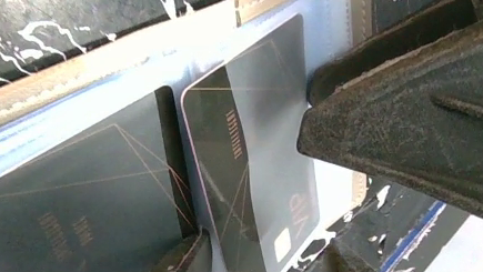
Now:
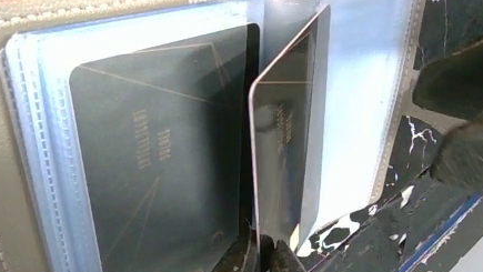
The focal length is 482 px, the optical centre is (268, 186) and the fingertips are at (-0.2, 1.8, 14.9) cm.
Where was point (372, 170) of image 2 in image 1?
[344, 179]
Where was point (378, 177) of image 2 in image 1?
[356, 184]
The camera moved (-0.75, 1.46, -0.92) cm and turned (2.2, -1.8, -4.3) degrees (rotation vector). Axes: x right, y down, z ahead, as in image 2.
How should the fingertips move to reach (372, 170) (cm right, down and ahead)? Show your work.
In image 1: (344, 179)
Lens distortion: small
Without the rotation = (344, 179) rotated by (-2.2, 1.8, 4.3) degrees = (359, 204)
Parallax in y = 204 - 170 = 34 px
Pixels from centre = 204 - 186 = 18 px
Depth = (focal length * move down - pixels from centre * move ahead) / parallax = (482 * 1.46 - 18 * (-0.92)) / 34 = (703.72 - (-16.56)) / 34 = 720.28 / 34 = 21.2 cm
Right of the camera = (x - centre x) * depth / focal length = (372 - 268) * 21.2 / 482 = 4.6 cm
Down from the camera = (y - centre y) * depth / focal length = (170 - 186) * 21.2 / 482 = -0.7 cm
From the fingertips = (right, down, depth) - fingertips = (4.6, -0.7, 21.2) - (-0.2, 1.8, 14.9) = (4.8, -2.5, 6.3) cm
If I closed now, would that point be between the fingertips? no
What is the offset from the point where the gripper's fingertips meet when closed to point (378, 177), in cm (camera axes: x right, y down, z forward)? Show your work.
In image 1: (356, 184)
Lens distortion: small
Without the rotation = (356, 184) rotated by (-2.2, 1.8, 4.3) degrees = (371, 210)
Parallax in y = 210 - 177 = 33 px
Pixels from centre = 210 - 186 = 24 px
Depth = (focal length * move down - pixels from centre * move ahead) / parallax = (482 * 1.46 - 24 * (-0.92)) / 33 = (703.72 - (-22.08)) / 33 = 725.8 / 33 = 22.0 cm
Right of the camera = (x - centre x) * depth / focal length = (378 - 268) * 22.0 / 482 = 5.0 cm
Down from the camera = (y - centre y) * depth / focal length = (177 - 186) * 22.0 / 482 = -0.4 cm
From the fingertips = (right, down, depth) - fingertips = (5.0, -0.4, 22.0) - (-0.2, 1.8, 14.9) = (5.2, -2.2, 7.1) cm
If I closed now, would that point be between the fingertips? no
